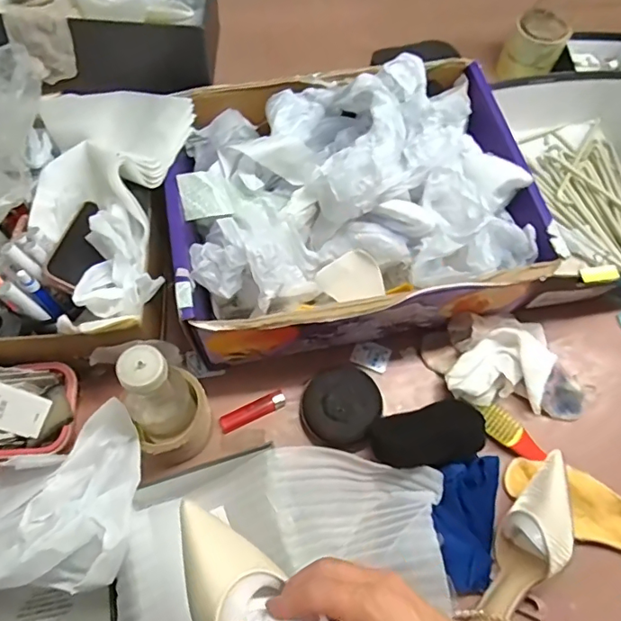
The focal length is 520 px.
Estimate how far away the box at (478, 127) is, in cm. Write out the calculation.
Endpoints: (174, 298), (537, 184)
Real size ≈ 45.7 cm
Size in the image = √((537 − 174)² + (298 − 184)²) = 380 px
Distance = focal length × real size ÷ size in the image = 520 × 45.7 ÷ 380 = 62.5 cm
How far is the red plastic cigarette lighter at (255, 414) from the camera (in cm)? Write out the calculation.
Endpoints: (219, 426), (285, 396)
Real size ≈ 8.5 cm
Size in the image = √((285 − 219)² + (426 − 396)²) = 72 px
Distance = focal length × real size ÷ size in the image = 520 × 8.5 ÷ 72 = 61.4 cm
